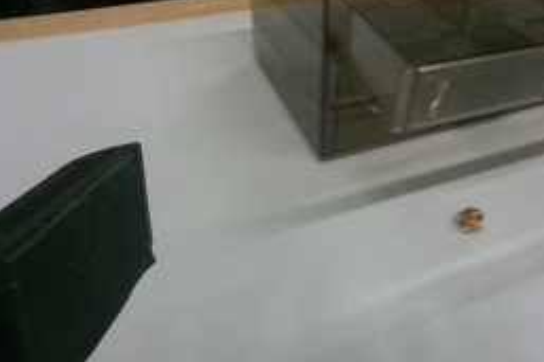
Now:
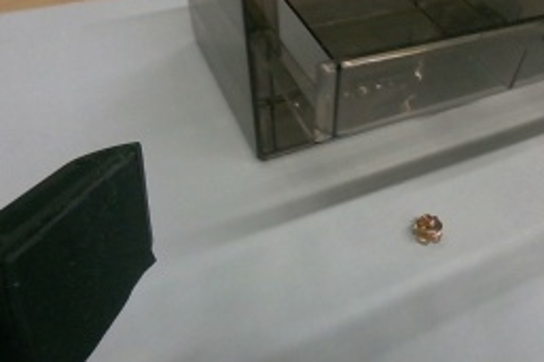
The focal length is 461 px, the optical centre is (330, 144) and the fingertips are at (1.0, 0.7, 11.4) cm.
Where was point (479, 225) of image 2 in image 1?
[515, 219]
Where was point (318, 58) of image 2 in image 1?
[396, 66]
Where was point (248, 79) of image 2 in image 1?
[319, 88]
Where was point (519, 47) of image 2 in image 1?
out of view
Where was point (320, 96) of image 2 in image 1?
[399, 95]
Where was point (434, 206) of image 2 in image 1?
[475, 202]
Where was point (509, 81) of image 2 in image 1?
[543, 93]
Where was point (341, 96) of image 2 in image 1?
[416, 96]
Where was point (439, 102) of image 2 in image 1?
[489, 107]
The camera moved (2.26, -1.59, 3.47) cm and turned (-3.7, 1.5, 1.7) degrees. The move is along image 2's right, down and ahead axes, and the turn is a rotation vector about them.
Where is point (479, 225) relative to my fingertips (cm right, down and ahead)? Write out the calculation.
In image 1: (515, 219)
Lens distortion: small
Corrected for the turn = (515, 219) rotated by (3.7, -1.5, -1.7) degrees = (501, 183)
Shift in y = 183 − 225 = -42 px
Pixels from centre = 183 − 144 = 39 px
Depth = (focal length × move down − pixels from centre × move ahead) / shift = (461 × (-1.59) − 39 × 3.47) / (-42) = (-732.99 − 135.33) / (-42) = -868.32 / (-42) = 20.7 cm
Right of the camera = (x − centre x) × depth / focal length = (479 − 330) × 20.7 / 461 = 6.7 cm
Down from the camera = (y − centre y) × depth / focal length = (225 − 144) × 20.7 / 461 = 3.6 cm
Offset = (right, down, depth) − fingertips = (6.7, 3.6, 20.7) − (1.0, 0.7, 11.4) = (5.7, 2.9, 9.3) cm
Between the fingers? no
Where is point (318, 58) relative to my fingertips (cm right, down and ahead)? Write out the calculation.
In image 1: (396, 66)
Lens distortion: small
Corrected for the turn = (396, 66) rotated by (3.7, -1.5, -1.7) degrees = (382, 34)
Shift in x = 382 − 318 = 64 px
Pixels from centre = 382 − 330 = 52 px
Depth = (focal length × move right − pixels from centre × move ahead) / shift = (461 × 2.26 − 52 × 3.47) / 64 = (1041.86 − 180.44) / 64 = 861.42 / 64 = 13.5 cm
Right of the camera = (x − centre x) × depth / focal length = (318 − 330) × 13.5 / 461 = -0.4 cm
Down from the camera = (y − centre y) × depth / focal length = (58 − 144) × 13.5 / 461 = -2.5 cm
Offset = (right, down, depth) − fingertips = (-0.4, -2.5, 13.5) − (1.0, 0.7, 11.4) = (-1.4, -3.2, 2.1) cm
Between the fingers? no
